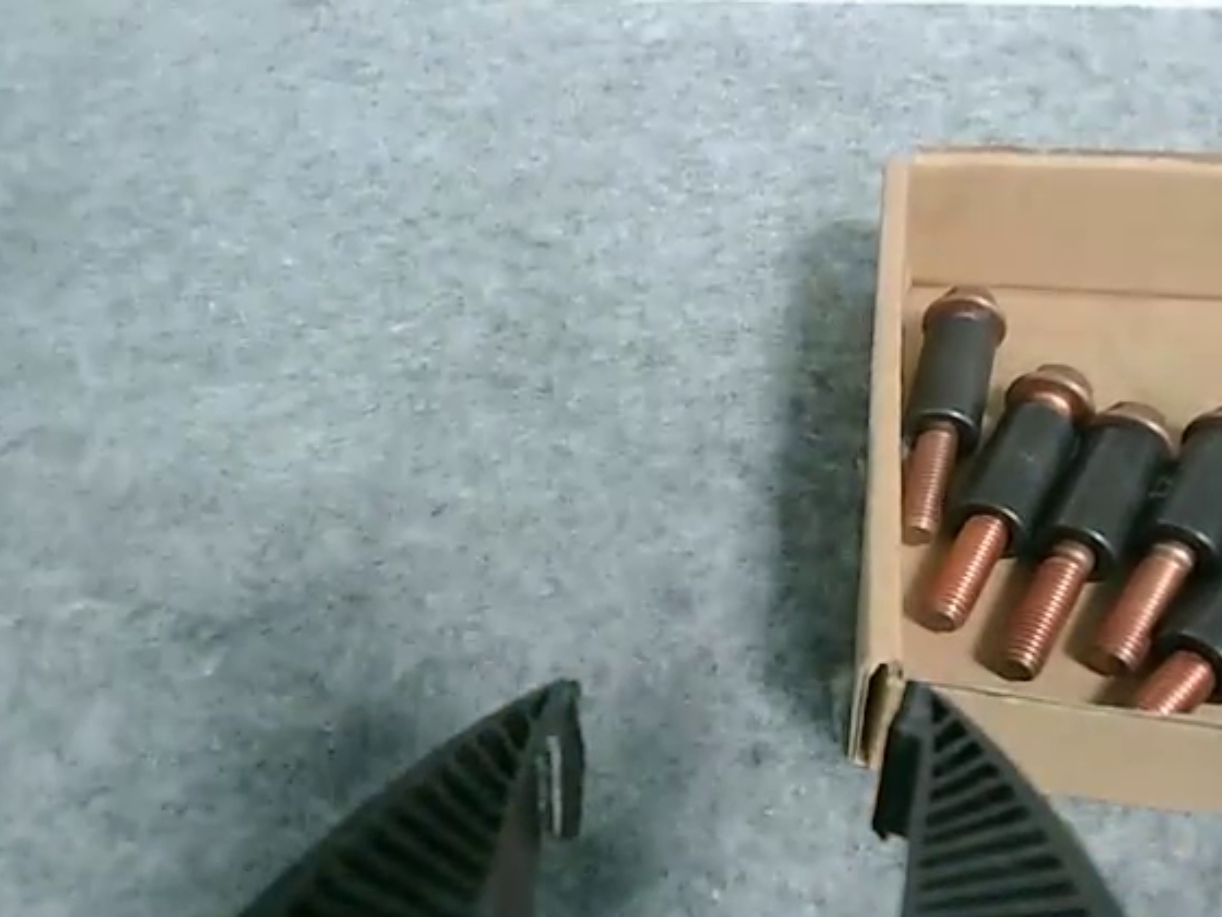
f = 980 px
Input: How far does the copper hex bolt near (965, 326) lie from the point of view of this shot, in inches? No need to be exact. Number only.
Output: 10
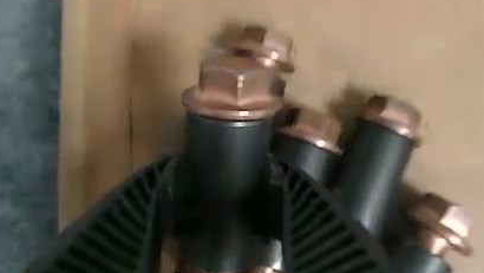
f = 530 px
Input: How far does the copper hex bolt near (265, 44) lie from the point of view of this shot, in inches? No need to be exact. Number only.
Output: 6
